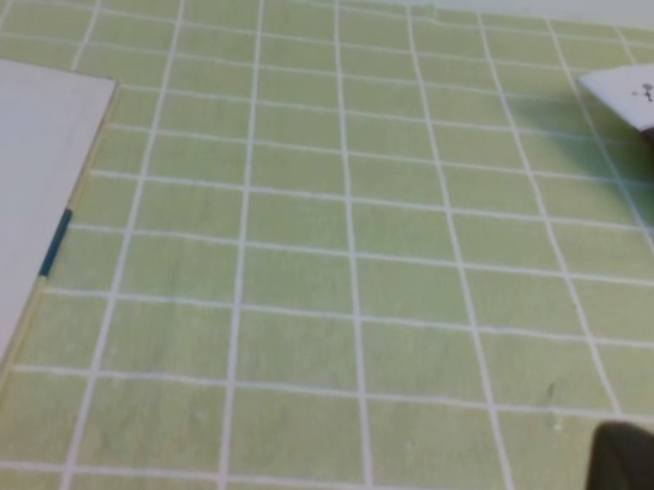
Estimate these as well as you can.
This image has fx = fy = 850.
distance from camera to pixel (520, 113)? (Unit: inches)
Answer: Approximately 19.2in.
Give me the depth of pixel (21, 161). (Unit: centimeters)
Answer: Close to 36.8cm.
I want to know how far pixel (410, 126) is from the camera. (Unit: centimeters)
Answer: About 45.8cm from the camera.
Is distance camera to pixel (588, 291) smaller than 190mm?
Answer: no
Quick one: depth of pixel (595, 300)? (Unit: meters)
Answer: Somewhere near 0.374m.
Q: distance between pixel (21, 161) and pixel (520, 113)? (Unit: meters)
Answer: About 0.270m apart.
